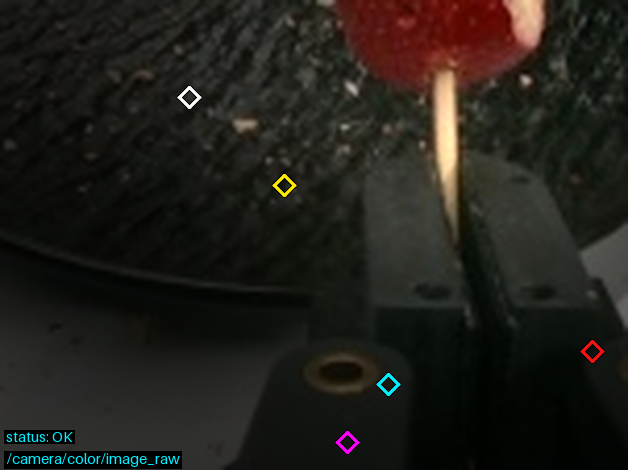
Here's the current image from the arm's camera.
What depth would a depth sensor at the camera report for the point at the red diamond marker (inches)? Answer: approximately 3 inches
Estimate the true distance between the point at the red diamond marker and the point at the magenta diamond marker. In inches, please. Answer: approximately 1 inch
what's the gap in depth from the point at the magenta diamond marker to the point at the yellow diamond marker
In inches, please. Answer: approximately 4 inches
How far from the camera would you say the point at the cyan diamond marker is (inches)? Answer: approximately 3 inches
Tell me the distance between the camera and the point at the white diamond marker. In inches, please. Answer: approximately 7 inches
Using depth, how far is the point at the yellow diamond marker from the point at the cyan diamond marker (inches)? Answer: approximately 4 inches
